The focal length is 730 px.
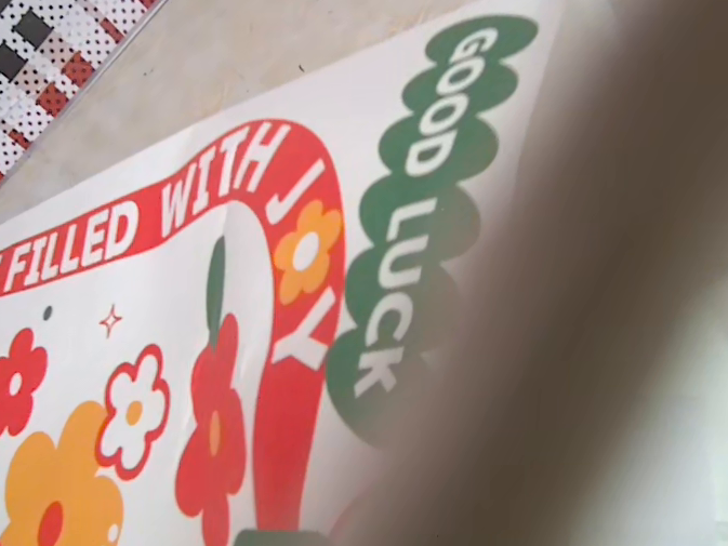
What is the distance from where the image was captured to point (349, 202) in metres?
0.133

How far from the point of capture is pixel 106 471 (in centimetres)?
15.0

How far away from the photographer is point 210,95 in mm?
452

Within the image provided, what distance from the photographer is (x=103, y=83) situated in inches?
20.81

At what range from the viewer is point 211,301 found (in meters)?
0.147

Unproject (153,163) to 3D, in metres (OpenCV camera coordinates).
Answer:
(-0.054, -0.025, 0.187)

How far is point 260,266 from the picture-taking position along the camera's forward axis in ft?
0.459

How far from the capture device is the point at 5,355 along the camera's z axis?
0.197 metres

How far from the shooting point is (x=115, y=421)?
0.532 ft

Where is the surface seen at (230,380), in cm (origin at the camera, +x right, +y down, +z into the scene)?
(-2.5, 1.9, 13.4)

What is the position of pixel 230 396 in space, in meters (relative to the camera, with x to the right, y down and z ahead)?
(-0.025, 0.022, 0.133)

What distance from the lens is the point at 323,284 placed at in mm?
129
